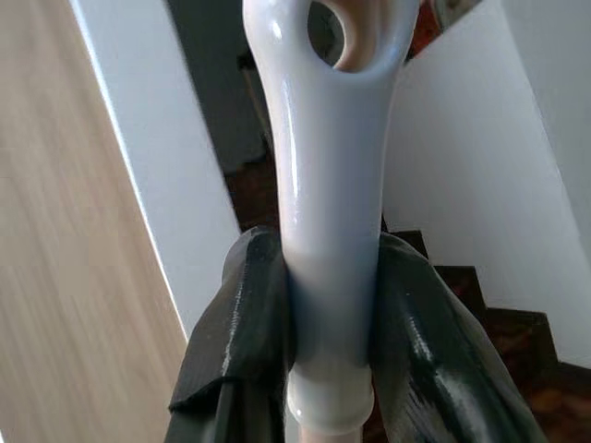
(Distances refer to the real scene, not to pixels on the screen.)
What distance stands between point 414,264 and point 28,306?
107.8cm

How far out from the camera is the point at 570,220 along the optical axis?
37.00 inches

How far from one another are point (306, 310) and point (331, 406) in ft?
0.092

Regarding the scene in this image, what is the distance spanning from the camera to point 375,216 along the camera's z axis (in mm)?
72

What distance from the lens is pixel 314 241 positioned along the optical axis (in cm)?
7.0

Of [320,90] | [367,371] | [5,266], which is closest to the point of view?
[320,90]

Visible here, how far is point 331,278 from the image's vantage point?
7.2 cm

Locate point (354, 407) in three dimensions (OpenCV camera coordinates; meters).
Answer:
(0.013, 0.045, 0.088)

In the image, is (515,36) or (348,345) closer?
(348,345)

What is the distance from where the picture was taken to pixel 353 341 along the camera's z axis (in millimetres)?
79

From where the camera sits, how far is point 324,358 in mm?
80

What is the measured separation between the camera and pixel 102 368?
931 mm

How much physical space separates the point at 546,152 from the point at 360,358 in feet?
3.563

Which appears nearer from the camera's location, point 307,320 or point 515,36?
point 307,320

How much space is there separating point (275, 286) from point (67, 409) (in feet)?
3.598

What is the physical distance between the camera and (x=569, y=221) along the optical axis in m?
0.941

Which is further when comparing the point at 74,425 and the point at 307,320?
the point at 74,425

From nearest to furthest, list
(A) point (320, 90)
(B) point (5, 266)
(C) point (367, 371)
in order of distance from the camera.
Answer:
(A) point (320, 90) → (C) point (367, 371) → (B) point (5, 266)

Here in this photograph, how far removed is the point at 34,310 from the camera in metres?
0.896

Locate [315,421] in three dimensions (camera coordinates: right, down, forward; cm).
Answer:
(0.4, 4.9, 9.0)

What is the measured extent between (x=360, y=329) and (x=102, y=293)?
1.018 m

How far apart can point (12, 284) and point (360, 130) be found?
108.5cm

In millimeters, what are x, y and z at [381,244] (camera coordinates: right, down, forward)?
(17, 5, 76)
